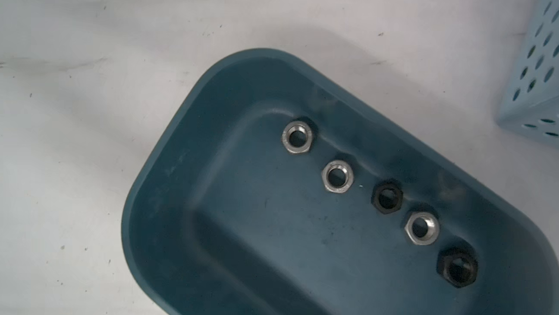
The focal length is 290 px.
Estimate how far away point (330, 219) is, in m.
0.23
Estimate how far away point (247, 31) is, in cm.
24.4
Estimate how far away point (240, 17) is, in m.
0.24
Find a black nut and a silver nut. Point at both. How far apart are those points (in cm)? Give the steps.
Black nut: pixel (458, 262), depth: about 21.5 cm
Silver nut: pixel (423, 224), depth: about 22.5 cm
Gap across the image: about 3.3 cm
Depth gap = 22.5 - 21.5 = 1.0 cm
Distance = sqrt(gap across the image^2 + depth gap^2) = sqrt(3.3^2 + 1.0^2) = 3.4 cm
